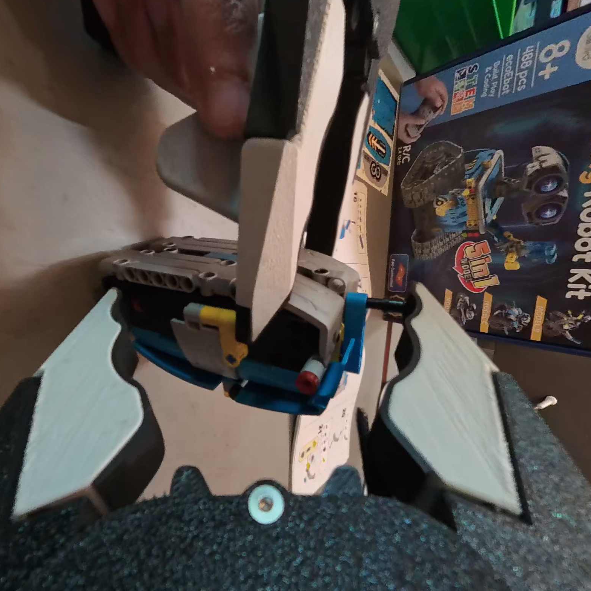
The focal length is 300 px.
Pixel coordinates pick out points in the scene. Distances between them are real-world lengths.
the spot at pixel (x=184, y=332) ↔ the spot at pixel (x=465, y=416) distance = 10.1 centimeters
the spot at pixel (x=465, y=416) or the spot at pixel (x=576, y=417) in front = the spot at pixel (x=465, y=416)
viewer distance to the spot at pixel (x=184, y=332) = 12.3 centimeters
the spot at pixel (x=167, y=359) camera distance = 14.6 centimeters
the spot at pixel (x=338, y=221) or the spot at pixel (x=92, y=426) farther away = the spot at pixel (x=338, y=221)
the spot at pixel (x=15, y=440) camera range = 5.9 centimeters
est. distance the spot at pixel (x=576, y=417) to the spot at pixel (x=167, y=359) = 48.2 centimeters
